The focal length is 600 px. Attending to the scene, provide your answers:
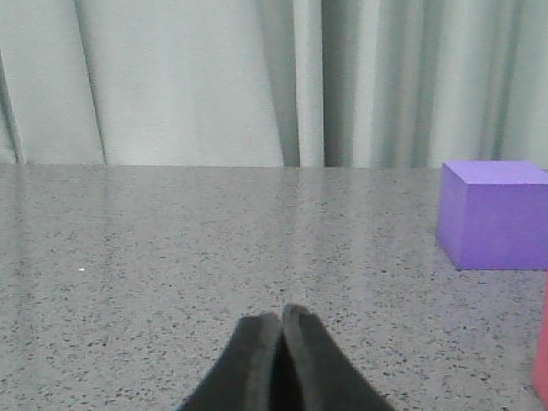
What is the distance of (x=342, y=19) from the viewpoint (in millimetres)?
631

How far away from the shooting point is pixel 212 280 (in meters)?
0.39

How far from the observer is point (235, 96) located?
2.110 feet

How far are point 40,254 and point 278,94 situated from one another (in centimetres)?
31.8

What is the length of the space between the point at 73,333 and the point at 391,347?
169 mm

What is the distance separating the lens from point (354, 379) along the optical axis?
90mm

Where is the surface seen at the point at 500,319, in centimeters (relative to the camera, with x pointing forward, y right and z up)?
(33.8, 12.6, -6.3)

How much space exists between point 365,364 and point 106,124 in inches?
18.22

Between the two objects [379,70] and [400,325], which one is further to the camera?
[379,70]

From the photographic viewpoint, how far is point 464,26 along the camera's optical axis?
618mm

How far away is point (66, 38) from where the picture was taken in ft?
2.04

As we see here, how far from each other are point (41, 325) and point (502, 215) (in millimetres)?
286

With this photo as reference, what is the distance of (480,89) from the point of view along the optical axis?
0.64m

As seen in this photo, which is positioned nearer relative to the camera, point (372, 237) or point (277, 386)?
point (277, 386)

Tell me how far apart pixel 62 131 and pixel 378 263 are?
0.41 metres

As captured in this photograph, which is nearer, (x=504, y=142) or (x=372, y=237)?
(x=372, y=237)

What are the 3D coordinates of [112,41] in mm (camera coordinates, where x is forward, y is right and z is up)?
(632, -166, 170)

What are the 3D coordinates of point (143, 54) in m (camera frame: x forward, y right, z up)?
(0.635, -0.135, 0.156)

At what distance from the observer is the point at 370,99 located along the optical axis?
2.100ft

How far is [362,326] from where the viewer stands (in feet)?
1.08

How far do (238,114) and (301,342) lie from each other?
561 mm

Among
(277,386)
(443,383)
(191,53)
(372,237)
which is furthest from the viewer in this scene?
(191,53)

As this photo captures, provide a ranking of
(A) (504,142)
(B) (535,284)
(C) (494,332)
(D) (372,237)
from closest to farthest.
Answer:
(C) (494,332) → (B) (535,284) → (D) (372,237) → (A) (504,142)
